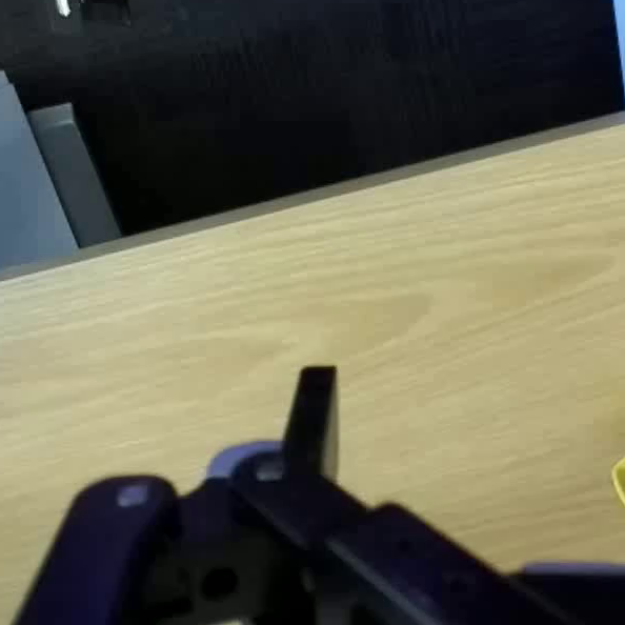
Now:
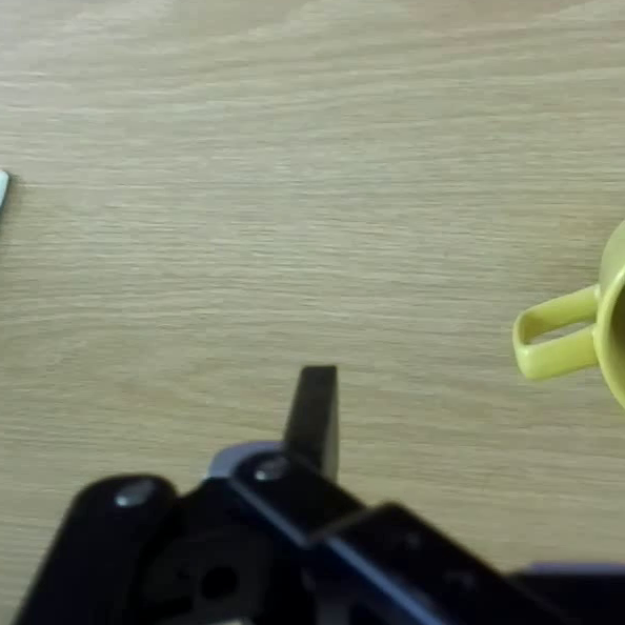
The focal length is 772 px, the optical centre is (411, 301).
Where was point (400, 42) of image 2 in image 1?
[489, 323]
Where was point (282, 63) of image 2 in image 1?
[410, 356]
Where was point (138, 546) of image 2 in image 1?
on the gripper
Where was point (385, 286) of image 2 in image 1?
[506, 466]
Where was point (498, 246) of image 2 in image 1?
[578, 421]
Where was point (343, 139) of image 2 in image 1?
[461, 389]
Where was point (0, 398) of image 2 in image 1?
hidden
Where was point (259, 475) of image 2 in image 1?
on the gripper
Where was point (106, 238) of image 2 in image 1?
hidden
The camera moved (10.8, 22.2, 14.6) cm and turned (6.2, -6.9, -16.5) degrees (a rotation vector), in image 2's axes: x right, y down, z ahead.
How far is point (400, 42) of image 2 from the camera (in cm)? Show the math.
In image 1: (489, 323)
Lens distortion: small
Corrected for the turn = (489, 323) rotated by (-6.2, 6.9, 16.5) degrees = (563, 443)
Shift in y = 443 - 42 = 401 px
Pixels from centre = 443 - 301 = 142 px
Depth = (focal length * move down - pixels from centre * move ahead) / shift = (772 * 22.2 - 142 * 14.6) / 401 = (17138.4 - 2073.2) / 401 = 15065.2 / 401 = 37.6 cm
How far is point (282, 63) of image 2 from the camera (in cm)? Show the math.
In image 1: (410, 356)
Lens distortion: small
Corrected for the turn = (410, 356) rotated by (-6.2, 6.9, 16.5) degrees = (475, 451)
Shift in y = 451 - 63 = 388 px
Pixels from centre = 451 - 301 = 150 px
Depth = (focal length * move down - pixels from centre * move ahead) / shift = (772 * 22.2 - 150 * 14.6) / 388 = (17138.4 - 2190) / 388 = 14948.4 / 388 = 38.5 cm
